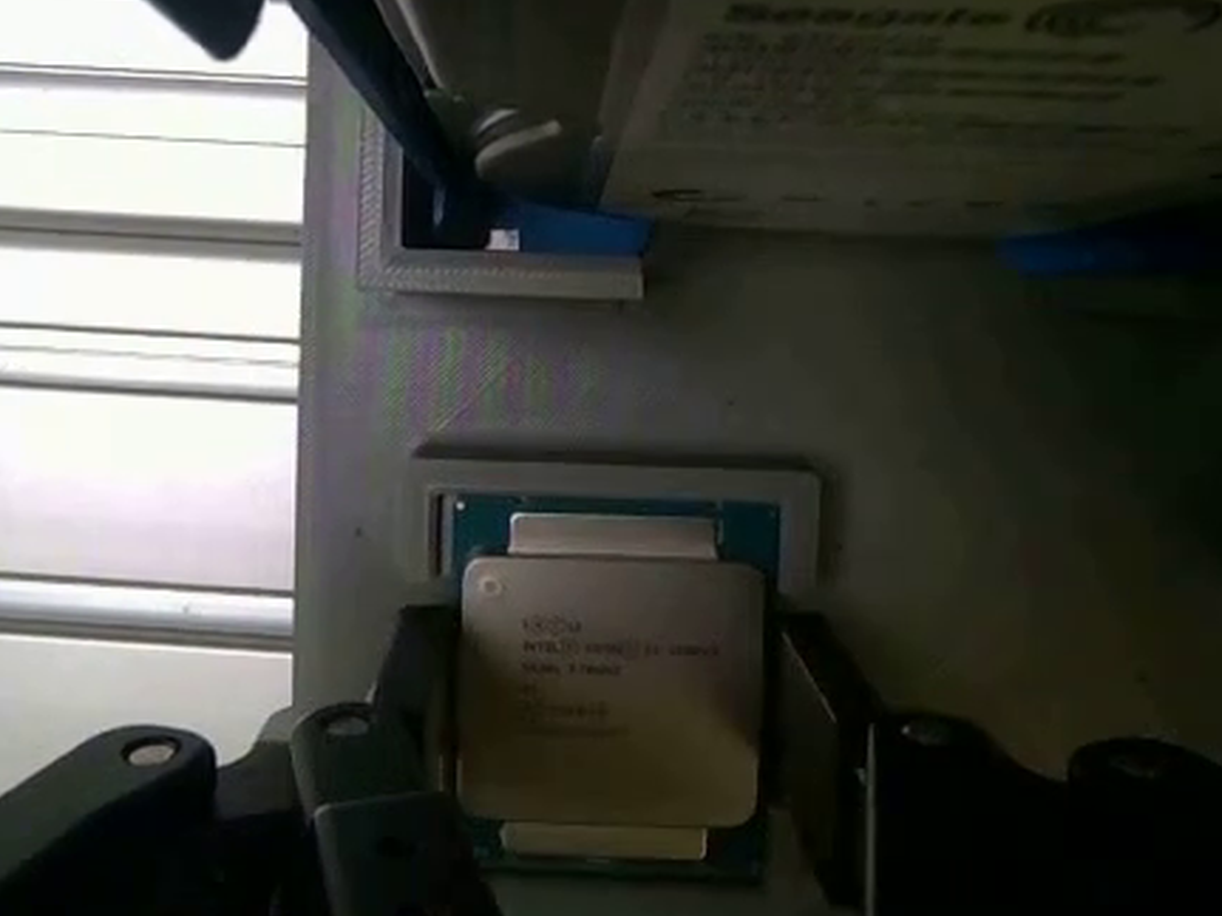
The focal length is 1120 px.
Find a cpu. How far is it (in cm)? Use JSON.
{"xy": [611, 679], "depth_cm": 15.0}
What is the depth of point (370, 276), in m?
0.13
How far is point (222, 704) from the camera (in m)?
0.17
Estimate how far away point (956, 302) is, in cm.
16.2
